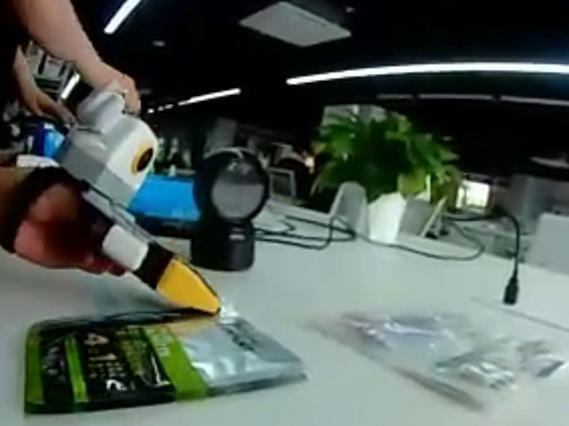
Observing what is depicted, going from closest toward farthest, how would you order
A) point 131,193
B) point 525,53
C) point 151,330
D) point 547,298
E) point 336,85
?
1. point 151,330
2. point 131,193
3. point 547,298
4. point 525,53
5. point 336,85

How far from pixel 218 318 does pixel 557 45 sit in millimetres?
4007

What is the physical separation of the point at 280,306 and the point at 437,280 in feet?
1.05

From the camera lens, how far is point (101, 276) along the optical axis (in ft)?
1.29

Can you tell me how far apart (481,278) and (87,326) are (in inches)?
24.36

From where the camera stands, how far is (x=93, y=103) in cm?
31.0

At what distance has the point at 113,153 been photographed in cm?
30.5

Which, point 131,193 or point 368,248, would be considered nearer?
point 131,193

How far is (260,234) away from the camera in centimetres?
82.3

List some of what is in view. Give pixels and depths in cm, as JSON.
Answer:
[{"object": "potted plant", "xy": [385, 153], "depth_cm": 93.0}, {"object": "stand", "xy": [232, 203], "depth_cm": 48.6}]

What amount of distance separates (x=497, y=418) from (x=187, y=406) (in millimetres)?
164

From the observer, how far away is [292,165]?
4697 mm

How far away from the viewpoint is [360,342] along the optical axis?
30.4 cm

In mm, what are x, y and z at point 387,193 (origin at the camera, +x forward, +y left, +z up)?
(953, -232, 44)

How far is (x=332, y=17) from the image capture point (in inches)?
153.79

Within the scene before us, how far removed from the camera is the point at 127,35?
17.878 feet

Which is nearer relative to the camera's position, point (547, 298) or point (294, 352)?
point (294, 352)

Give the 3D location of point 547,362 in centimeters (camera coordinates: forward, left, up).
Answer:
(26.6, -19.7, -11.5)
